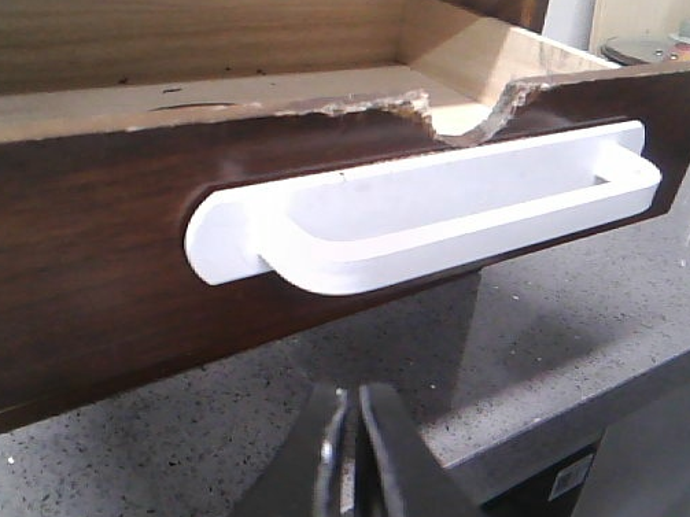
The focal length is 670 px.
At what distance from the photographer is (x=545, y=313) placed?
0.46 meters

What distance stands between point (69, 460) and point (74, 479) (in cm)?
1.2

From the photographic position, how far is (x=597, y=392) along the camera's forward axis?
1.283ft

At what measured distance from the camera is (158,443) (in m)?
0.32

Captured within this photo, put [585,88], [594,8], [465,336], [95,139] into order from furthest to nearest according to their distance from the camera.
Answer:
1. [594,8]
2. [465,336]
3. [585,88]
4. [95,139]

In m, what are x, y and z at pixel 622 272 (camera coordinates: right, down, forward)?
(0.214, 0.011, 0.523)

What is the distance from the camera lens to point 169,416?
33.9 centimetres

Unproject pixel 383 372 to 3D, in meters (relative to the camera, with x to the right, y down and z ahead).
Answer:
(0.022, 0.065, 0.385)

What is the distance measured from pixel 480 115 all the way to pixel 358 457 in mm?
373

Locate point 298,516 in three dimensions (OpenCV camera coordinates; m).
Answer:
(-0.005, 0.028, 0.074)

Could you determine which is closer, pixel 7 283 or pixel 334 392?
pixel 334 392

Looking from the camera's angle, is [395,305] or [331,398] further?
[395,305]

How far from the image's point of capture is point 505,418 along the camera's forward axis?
36.4 cm

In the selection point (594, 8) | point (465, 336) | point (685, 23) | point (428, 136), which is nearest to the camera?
point (428, 136)

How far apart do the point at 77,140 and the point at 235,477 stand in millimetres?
192

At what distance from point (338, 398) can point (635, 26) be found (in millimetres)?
1335

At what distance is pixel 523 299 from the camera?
0.47 metres

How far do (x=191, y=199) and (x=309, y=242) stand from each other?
0.120 ft

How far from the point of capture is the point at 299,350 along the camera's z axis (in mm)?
392

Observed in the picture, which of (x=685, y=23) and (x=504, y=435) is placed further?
(x=685, y=23)

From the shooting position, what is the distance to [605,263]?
53.1cm

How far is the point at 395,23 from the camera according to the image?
0.50 m
